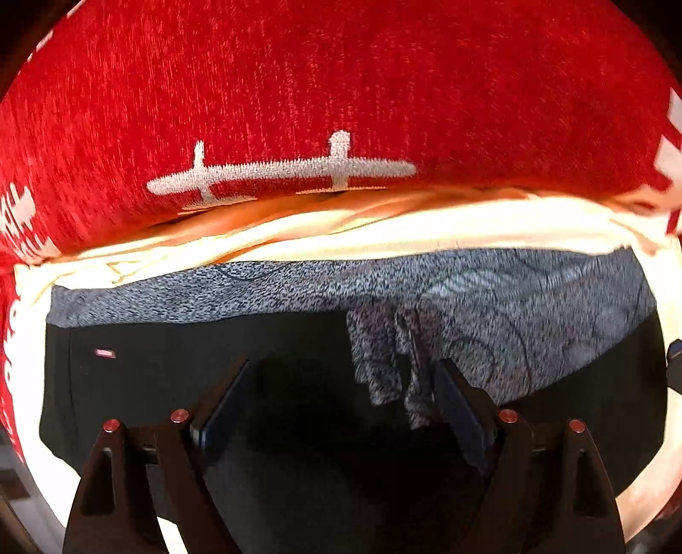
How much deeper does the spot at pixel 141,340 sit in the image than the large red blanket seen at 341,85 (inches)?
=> 2.3 inches
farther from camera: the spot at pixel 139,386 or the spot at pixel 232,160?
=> the spot at pixel 139,386
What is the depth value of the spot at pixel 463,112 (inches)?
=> 2.8 inches
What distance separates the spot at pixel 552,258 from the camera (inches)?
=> 4.8 inches
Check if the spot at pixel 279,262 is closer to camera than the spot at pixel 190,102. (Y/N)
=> N
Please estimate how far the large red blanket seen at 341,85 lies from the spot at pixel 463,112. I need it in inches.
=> 1.7 inches
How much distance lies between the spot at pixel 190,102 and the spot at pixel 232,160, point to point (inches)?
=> 1.2 inches
